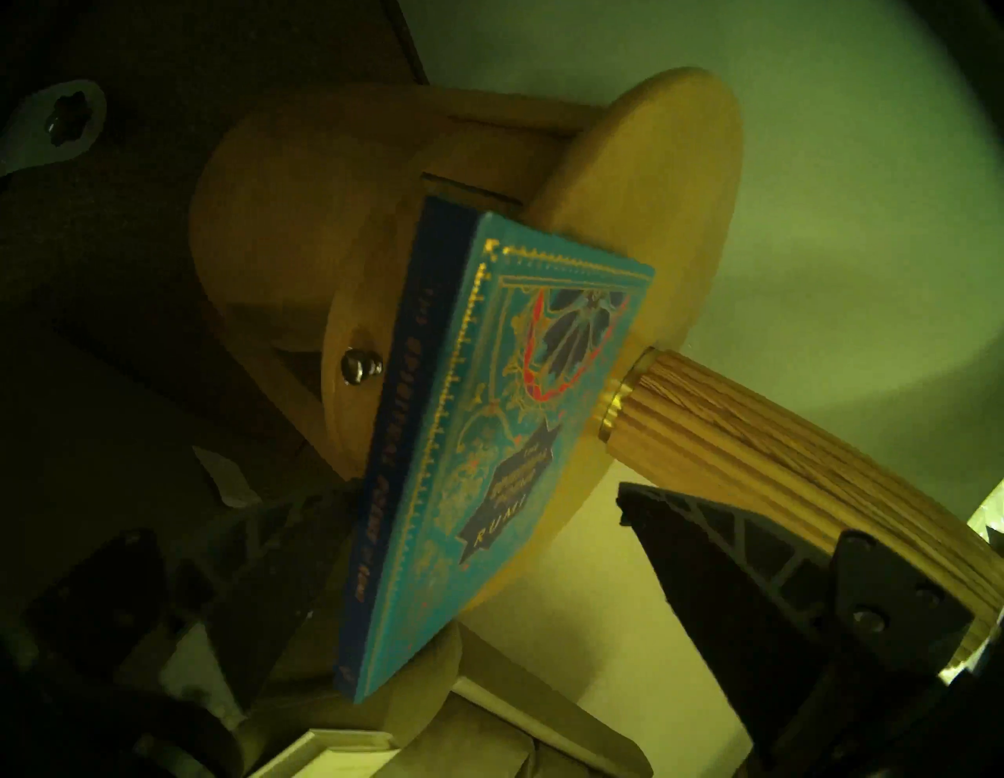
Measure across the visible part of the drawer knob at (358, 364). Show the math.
Actual size ≈ 2.1 cm
Edges: (341, 372), (380, 355)
Size in pixels = √((380 - 341)² + (372 - 355)²) = 43 px
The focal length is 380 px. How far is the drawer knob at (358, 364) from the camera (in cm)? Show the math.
Distance = focal length · actual size / size in pixels = 380 · 2.1 / 43 = 18.6 cm
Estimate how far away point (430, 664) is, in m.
0.415
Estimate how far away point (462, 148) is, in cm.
20.6
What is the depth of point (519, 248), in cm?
9.3
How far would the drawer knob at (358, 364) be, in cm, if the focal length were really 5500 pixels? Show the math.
Distance = focal length · actual size / size in pixels = 5500 · 2.1 / 43 = 268.6 cm
